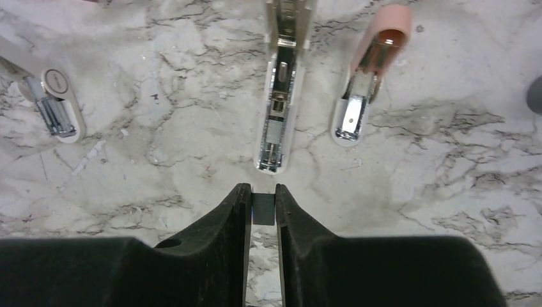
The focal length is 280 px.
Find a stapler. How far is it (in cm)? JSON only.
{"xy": [42, 81], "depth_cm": 22.4}
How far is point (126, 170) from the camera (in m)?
0.265
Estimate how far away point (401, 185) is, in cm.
24.4
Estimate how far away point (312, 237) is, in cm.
7.8
